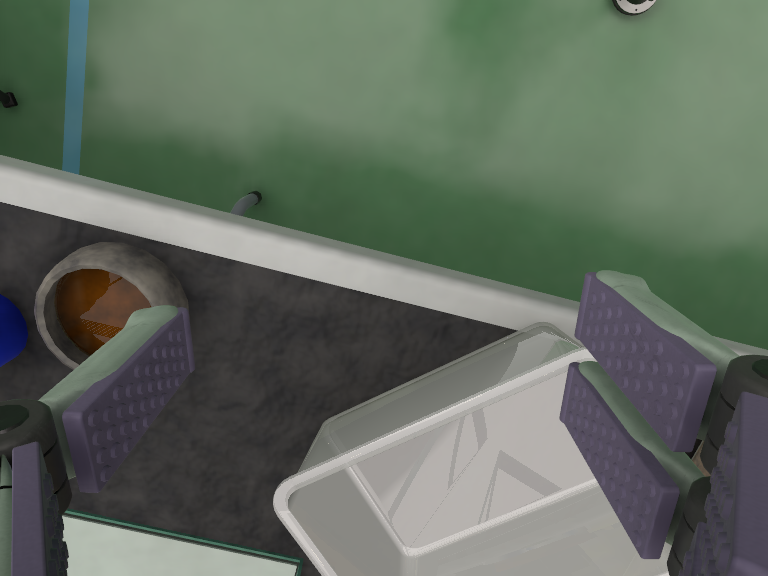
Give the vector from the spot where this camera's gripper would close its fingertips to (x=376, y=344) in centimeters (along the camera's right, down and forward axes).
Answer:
(-0.7, 4.1, 39.5)

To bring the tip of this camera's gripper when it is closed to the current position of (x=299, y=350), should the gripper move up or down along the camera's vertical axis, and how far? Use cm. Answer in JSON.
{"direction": "down", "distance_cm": 4.8}

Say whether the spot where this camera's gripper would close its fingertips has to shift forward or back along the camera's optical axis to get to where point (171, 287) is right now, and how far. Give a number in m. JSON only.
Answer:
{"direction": "forward", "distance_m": 0.362}

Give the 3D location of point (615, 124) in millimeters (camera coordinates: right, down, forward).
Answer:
(525, -371, 1148)

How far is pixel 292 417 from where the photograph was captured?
555 mm

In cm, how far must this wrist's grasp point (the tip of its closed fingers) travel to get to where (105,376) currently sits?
6.2

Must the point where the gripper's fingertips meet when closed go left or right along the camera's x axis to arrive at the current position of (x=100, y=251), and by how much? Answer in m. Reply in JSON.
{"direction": "left", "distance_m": 0.265}

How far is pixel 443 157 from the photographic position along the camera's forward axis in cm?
117.9

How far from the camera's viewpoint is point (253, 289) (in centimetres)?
50.8

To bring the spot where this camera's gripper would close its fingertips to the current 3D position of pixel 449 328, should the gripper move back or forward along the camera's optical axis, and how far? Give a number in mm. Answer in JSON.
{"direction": "forward", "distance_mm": 388}

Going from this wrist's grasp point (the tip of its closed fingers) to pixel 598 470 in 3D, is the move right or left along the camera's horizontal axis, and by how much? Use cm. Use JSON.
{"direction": "right", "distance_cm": 5.1}

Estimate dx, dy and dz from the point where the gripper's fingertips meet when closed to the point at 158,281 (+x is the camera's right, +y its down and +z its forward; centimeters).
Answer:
(-21.4, -2.4, 35.2)

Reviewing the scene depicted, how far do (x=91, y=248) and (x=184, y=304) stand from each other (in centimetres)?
9.8

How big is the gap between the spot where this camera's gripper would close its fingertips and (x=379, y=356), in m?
0.403

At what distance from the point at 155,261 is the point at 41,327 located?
0.398 feet

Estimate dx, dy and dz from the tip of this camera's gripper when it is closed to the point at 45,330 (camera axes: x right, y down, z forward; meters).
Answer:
(-0.323, 0.023, 0.354)

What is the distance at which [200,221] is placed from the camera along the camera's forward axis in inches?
19.27

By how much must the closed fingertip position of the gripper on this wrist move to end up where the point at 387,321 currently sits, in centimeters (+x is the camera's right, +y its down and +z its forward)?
(0.4, 1.7, 38.7)

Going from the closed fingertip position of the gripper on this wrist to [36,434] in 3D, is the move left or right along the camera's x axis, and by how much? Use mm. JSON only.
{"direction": "left", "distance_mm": 57}

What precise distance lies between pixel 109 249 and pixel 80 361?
0.394 feet
